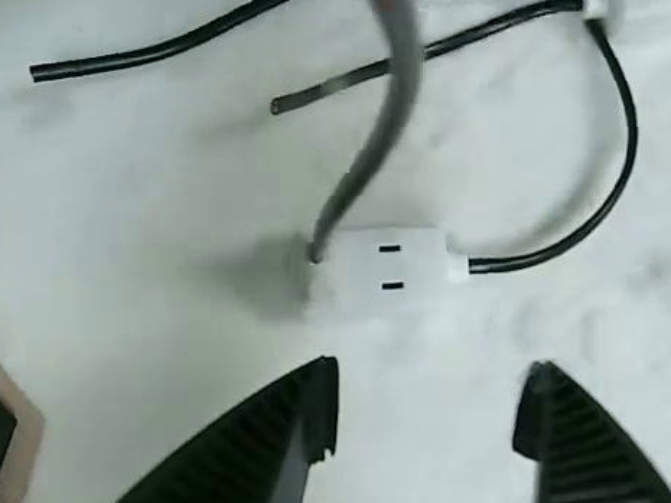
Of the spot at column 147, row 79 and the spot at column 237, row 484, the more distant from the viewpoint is the spot at column 147, row 79.
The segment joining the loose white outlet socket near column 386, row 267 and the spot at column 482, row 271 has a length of 3.3 cm.
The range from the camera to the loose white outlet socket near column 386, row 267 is 22.0 cm.
